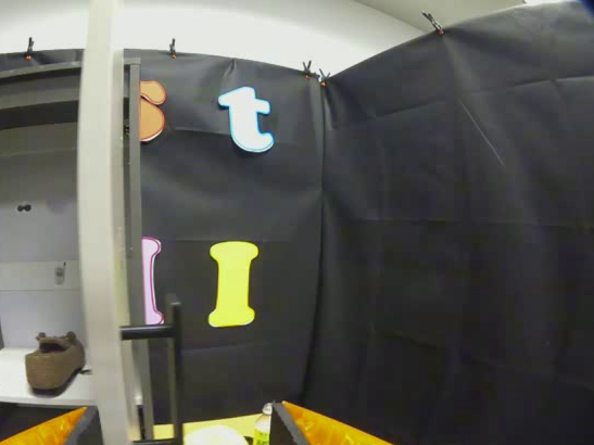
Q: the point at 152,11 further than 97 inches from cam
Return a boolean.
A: false
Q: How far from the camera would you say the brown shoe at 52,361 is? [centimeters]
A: 42.6 centimeters
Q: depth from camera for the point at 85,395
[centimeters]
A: 43.0 centimeters
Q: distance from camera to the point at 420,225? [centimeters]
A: 102.3 centimeters
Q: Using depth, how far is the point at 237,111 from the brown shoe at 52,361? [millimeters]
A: 1062 millimeters
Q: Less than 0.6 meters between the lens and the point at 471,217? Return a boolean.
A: false
